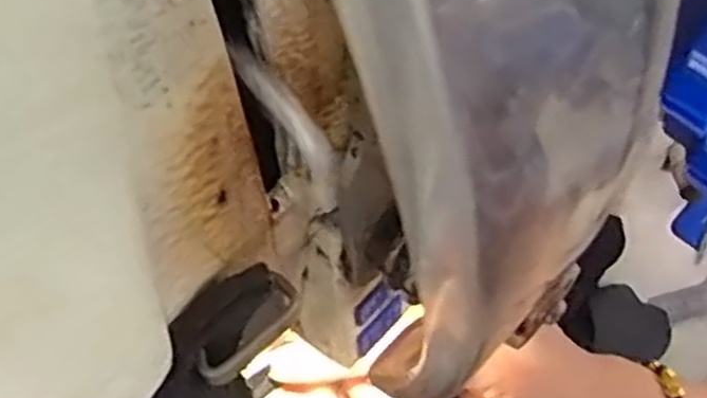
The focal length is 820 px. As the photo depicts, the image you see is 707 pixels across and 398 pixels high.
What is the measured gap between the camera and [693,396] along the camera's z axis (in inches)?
13.44

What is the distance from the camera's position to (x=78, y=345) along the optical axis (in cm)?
13.6

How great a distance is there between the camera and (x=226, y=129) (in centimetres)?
10.1

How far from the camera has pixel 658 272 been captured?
48.5cm

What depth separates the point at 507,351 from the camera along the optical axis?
245mm

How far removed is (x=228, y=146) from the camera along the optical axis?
10.3cm

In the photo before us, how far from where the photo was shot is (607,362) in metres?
0.311

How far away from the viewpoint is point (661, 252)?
0.490 m

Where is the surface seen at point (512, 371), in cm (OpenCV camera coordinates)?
(4.9, 5.3, 24.6)

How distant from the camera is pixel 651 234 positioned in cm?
49.3
